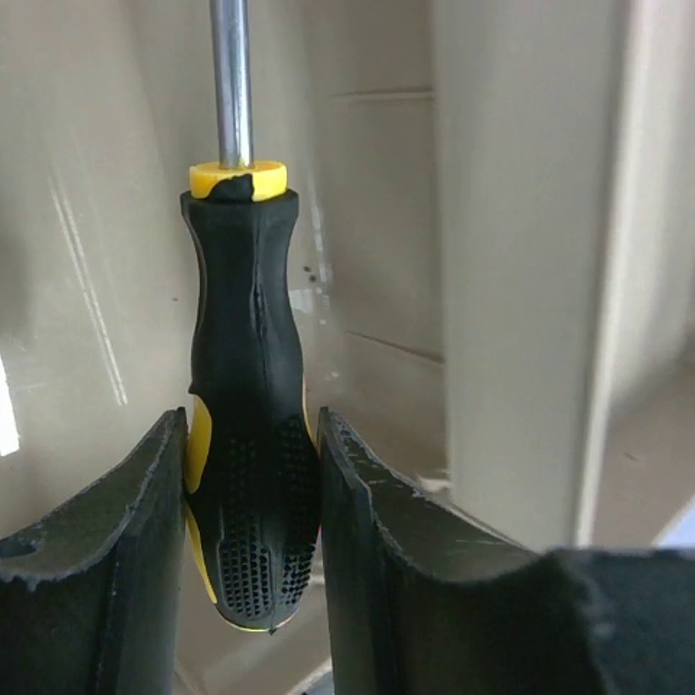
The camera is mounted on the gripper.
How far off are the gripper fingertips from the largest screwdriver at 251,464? Roughly 2.7cm
